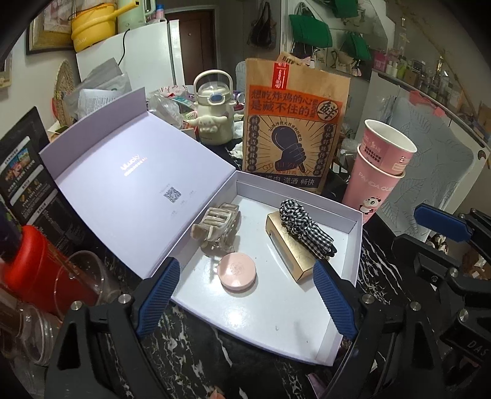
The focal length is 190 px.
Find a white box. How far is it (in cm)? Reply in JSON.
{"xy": [282, 316], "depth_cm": 20.9}
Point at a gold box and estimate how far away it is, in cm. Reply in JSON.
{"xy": [299, 259], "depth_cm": 22.2}
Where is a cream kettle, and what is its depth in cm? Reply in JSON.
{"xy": [215, 103], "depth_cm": 37.8}
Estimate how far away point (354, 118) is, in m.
1.66
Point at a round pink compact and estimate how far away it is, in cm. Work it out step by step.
Position in the image: (236, 268)
Opposite edges: (217, 271), (256, 271)
Size in the image = 256 - 217 = 39 px
True size: about 4.9 cm
Depth = focal length * true size / size in the image = 190 * 4.9 / 39 = 23.9 cm
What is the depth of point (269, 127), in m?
0.26
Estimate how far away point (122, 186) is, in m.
0.22
